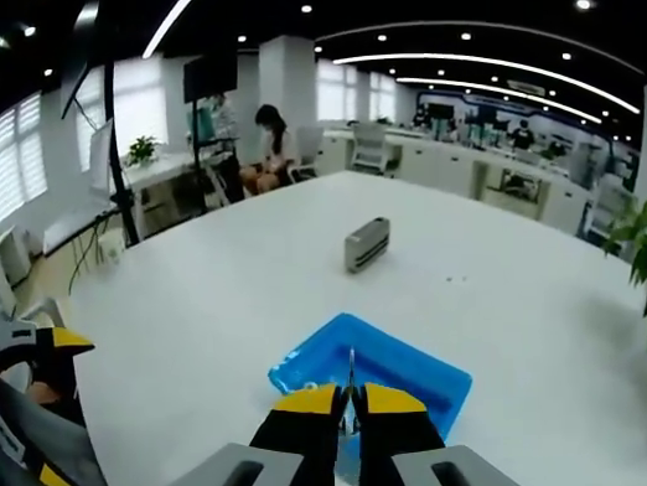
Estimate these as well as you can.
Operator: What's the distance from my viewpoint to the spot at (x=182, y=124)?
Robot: 3.618m
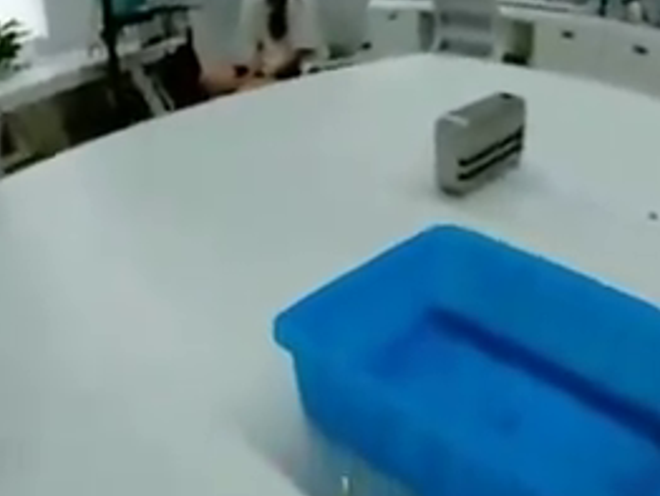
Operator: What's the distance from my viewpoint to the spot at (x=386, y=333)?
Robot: 0.267m
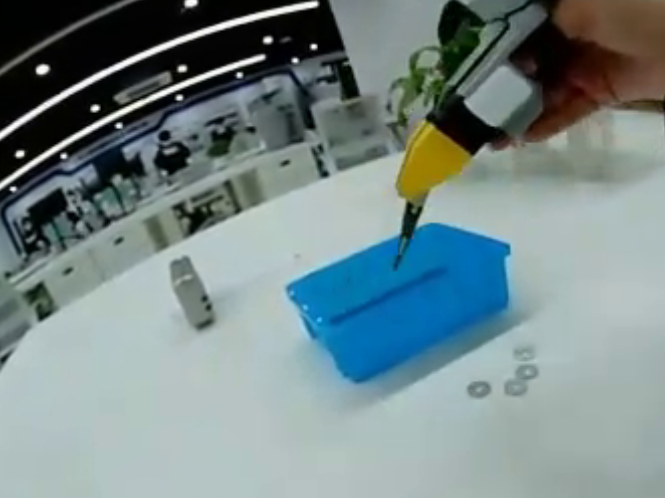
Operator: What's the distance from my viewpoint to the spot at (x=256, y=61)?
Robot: 5.117m
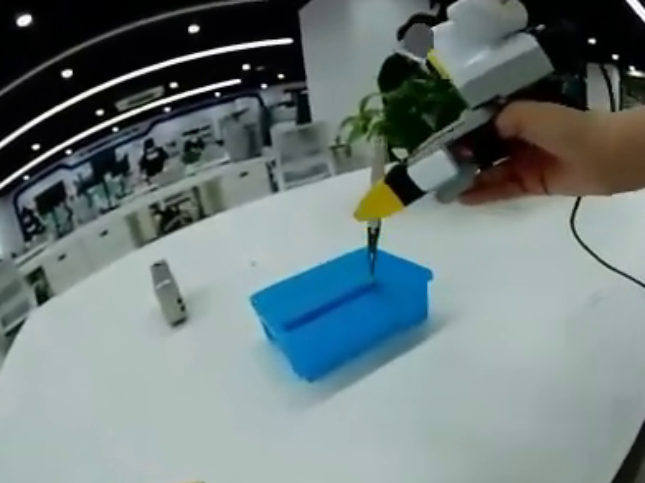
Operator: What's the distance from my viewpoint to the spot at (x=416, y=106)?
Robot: 0.670m
